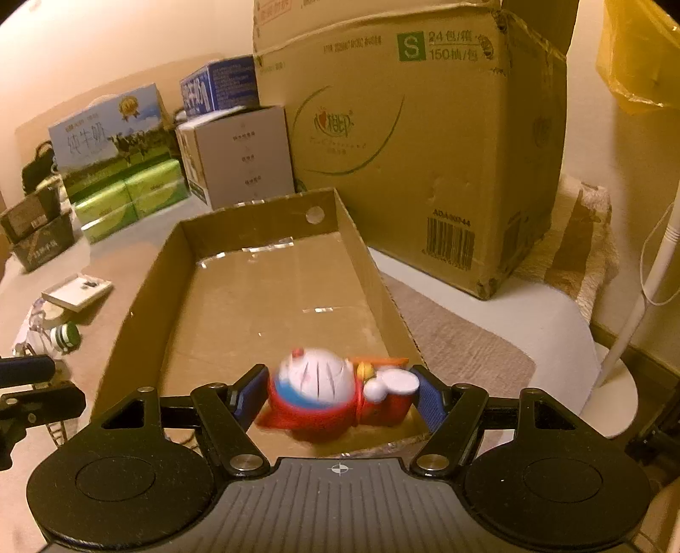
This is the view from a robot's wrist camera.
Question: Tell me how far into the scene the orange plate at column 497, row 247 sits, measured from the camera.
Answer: no orange plate in view

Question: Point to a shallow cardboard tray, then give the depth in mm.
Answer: column 153, row 274, 285 mm

